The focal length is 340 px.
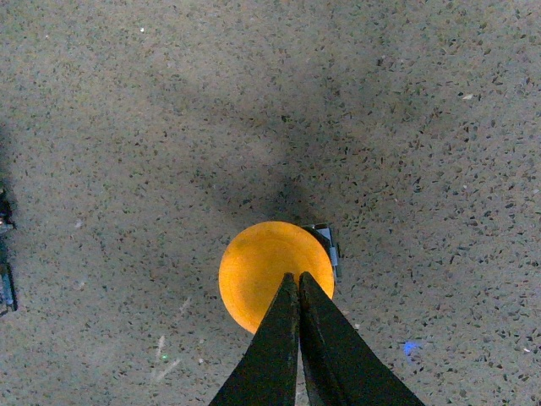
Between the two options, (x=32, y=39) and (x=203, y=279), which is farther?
(x=32, y=39)

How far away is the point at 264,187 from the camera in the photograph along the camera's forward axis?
0.590 feet

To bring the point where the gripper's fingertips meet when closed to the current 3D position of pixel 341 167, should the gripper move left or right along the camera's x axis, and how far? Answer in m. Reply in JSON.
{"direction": "right", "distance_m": 0.027}

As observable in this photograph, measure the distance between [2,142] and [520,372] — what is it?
328 millimetres

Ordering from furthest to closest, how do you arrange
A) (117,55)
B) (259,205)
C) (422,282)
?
(117,55) > (259,205) > (422,282)

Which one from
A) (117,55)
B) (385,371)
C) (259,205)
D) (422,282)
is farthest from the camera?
(117,55)

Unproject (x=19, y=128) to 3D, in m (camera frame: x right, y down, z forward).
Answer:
(-0.169, -0.053, 0.225)

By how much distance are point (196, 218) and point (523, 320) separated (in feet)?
0.551

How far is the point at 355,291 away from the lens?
0.167 meters

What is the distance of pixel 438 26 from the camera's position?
0.158m

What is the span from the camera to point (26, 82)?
224 mm

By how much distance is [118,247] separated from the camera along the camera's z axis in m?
0.206

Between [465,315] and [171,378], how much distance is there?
0.163 meters

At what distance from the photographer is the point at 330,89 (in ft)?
0.555

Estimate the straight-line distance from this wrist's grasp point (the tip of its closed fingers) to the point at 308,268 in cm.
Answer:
0.6

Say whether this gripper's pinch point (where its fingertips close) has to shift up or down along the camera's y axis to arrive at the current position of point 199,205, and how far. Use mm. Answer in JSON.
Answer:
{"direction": "up", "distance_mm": 23}

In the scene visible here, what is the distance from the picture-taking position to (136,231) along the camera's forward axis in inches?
7.97

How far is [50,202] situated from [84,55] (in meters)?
0.097

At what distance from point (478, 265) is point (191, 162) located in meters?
0.155

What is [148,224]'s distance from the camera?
20.0 centimetres

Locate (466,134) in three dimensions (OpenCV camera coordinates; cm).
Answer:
(9.1, -3.4, 15.6)

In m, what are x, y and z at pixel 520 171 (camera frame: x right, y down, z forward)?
(0.113, -0.016, 0.152)

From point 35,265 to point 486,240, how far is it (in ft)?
0.870

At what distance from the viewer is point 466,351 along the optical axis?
6.10 inches

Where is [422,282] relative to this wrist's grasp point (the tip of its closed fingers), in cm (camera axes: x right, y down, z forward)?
(6.4, 1.4, 5.9)

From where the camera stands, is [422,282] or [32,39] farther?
[32,39]

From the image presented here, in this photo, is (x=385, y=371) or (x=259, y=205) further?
(x=259, y=205)
